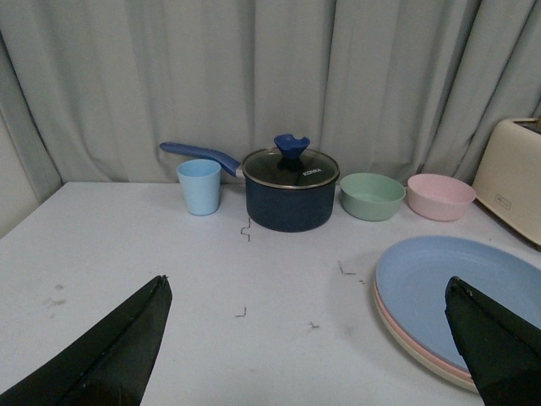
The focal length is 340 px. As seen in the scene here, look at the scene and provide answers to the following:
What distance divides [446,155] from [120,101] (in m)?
0.620

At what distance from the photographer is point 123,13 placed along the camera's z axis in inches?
19.94

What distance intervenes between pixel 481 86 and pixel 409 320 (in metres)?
0.436

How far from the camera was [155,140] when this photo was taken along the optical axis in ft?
2.108

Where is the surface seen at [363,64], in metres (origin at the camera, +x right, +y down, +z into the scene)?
(0.154, -0.235, 0.552)

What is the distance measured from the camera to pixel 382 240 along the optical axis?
1.828 feet

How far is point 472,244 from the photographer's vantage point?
490 millimetres

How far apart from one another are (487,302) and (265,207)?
0.472 m

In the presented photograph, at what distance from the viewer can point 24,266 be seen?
1.617ft

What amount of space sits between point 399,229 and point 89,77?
0.595 meters

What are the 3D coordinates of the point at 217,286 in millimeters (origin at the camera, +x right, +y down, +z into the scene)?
(-71, 106, 457)

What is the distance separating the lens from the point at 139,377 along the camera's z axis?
0.084m

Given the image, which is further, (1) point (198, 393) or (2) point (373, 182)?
(2) point (373, 182)

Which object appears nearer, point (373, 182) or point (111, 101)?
point (111, 101)

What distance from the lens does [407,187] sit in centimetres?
69.9

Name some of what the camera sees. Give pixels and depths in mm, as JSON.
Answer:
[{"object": "blue plate", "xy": [431, 288], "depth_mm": 449}]

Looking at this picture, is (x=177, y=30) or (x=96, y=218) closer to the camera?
(x=177, y=30)

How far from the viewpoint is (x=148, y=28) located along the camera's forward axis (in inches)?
20.97
